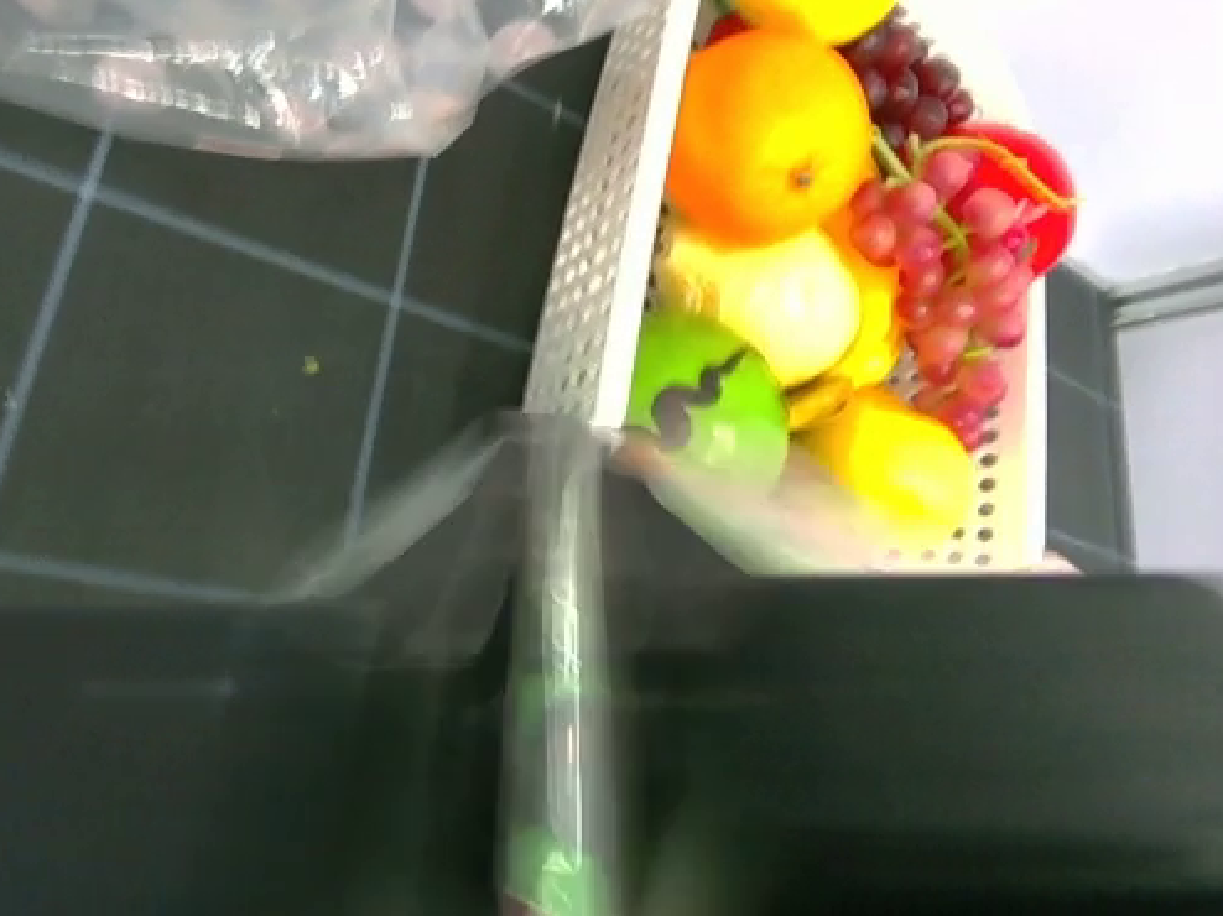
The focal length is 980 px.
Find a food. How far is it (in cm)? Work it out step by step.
Position in the image: (771, 147)
Opposite edges: (755, 242), (797, 36)
Apparent size = √((797 - 755)² + (242 - 36)²) = 210 px
True size ≈ 7.1 cm
Depth = focal length · true size / apparent size = 980 · 7.1 / 210 = 33.1 cm
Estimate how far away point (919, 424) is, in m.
0.40
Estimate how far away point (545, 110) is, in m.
0.41
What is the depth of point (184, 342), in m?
0.30
